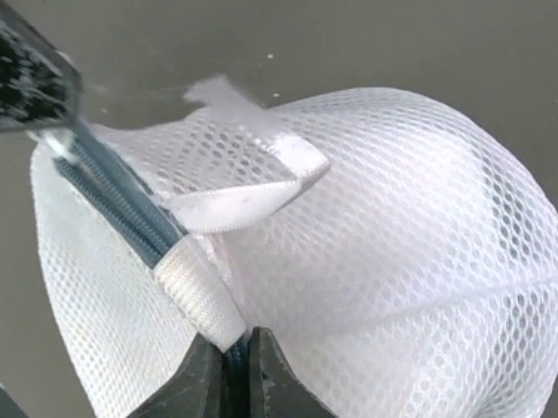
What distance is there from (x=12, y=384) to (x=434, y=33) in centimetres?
28.8

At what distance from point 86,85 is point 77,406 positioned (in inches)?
6.78

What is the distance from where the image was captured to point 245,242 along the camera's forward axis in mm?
170

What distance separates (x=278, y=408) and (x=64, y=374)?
9.46 inches

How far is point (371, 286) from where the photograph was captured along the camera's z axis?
6.82 inches

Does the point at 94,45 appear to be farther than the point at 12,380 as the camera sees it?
Yes

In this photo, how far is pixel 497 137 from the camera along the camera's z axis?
30.3 centimetres

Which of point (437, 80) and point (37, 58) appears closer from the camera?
point (37, 58)

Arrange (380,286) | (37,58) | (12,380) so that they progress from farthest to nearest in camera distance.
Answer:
(12,380) → (380,286) → (37,58)

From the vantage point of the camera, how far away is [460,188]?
0.184m

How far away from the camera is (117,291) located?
0.179 meters

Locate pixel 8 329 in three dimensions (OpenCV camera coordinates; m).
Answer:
(-0.145, 0.064, 0.299)

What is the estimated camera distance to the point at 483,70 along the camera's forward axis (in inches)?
12.14

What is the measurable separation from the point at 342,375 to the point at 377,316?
2.1 cm

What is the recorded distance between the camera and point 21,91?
0.394 feet

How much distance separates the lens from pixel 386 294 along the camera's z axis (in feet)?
0.566

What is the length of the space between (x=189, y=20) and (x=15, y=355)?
20.2 centimetres

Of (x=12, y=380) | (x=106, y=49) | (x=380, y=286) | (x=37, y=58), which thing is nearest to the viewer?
(x=37, y=58)

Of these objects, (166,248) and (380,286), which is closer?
(166,248)

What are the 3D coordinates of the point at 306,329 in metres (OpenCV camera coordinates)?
(0.008, 0.035, 0.167)

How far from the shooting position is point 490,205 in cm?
18.3

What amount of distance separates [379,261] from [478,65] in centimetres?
17.5

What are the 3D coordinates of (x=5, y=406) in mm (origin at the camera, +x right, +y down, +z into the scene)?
(-147, 106, 297)
